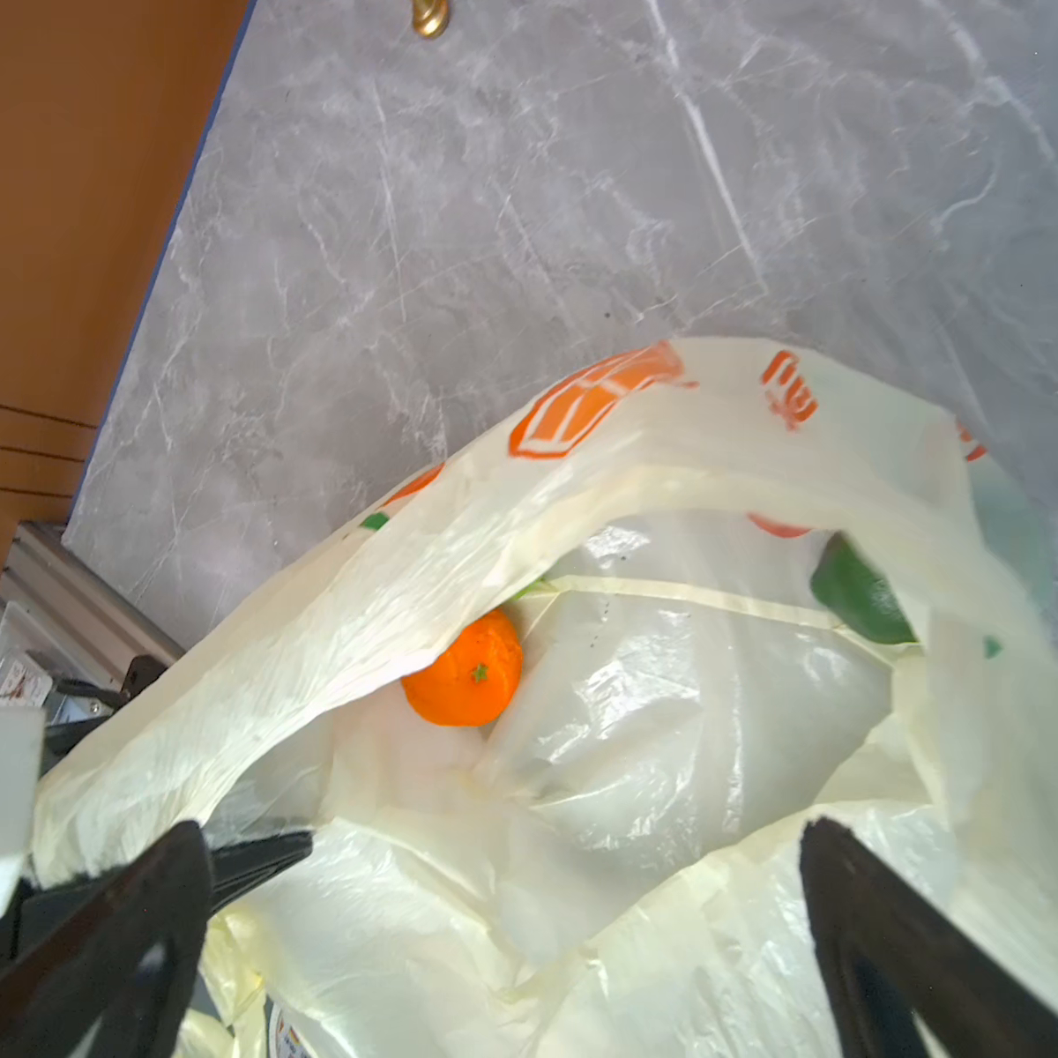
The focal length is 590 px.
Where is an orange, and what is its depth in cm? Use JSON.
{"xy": [457, 692], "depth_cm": 32.8}
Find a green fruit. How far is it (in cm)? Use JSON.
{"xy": [851, 589], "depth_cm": 27.4}
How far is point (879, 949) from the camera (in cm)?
7.5
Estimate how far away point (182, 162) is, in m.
0.559
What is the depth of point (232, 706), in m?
0.181
